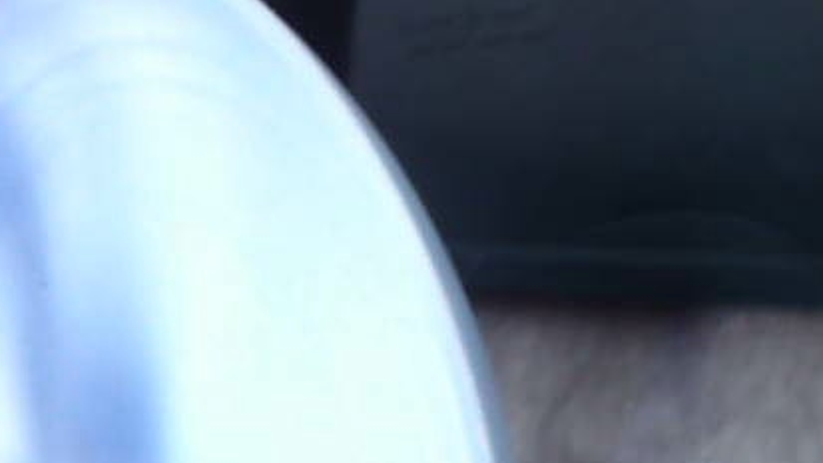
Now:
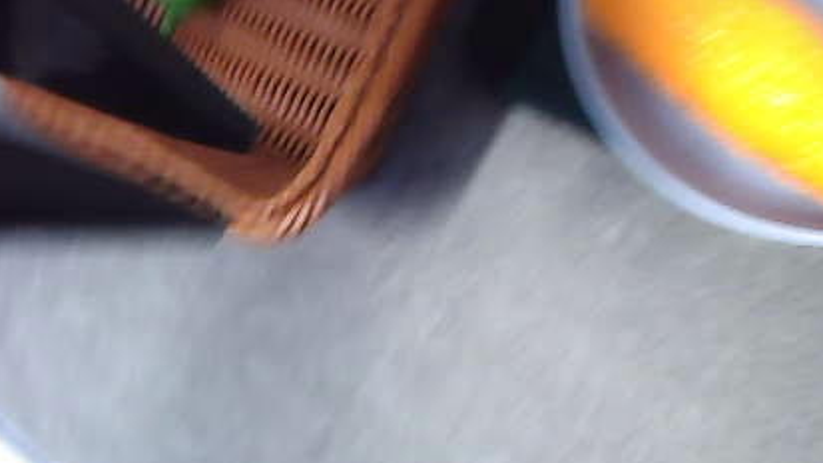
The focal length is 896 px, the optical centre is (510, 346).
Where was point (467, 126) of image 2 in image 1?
hidden
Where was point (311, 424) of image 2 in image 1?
out of view
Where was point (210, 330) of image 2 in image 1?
out of view
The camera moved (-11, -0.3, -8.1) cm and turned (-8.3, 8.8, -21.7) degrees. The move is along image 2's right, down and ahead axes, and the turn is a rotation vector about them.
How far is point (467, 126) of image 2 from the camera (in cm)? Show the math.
Match in image 1: hidden, so can't triangulate
Depth: about 36.6 cm
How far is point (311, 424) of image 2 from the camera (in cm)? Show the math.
Match in image 1: out of view, so can't triangulate
Depth: about 37.5 cm
